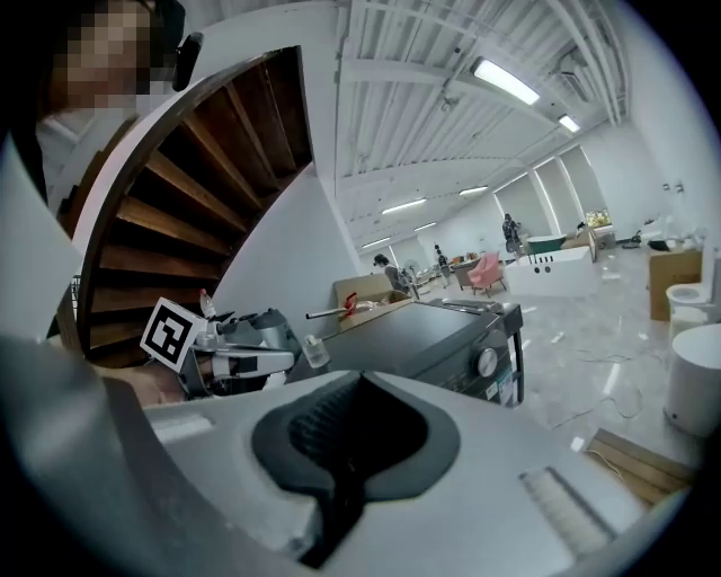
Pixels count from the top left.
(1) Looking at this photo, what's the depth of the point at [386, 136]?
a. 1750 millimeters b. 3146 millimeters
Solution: a
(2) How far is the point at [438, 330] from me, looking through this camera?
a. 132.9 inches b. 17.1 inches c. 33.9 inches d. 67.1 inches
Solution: b
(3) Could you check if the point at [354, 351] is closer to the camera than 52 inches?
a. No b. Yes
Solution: b
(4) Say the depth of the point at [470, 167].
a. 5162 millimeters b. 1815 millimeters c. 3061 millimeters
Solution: c
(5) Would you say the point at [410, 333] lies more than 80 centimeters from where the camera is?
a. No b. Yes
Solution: a
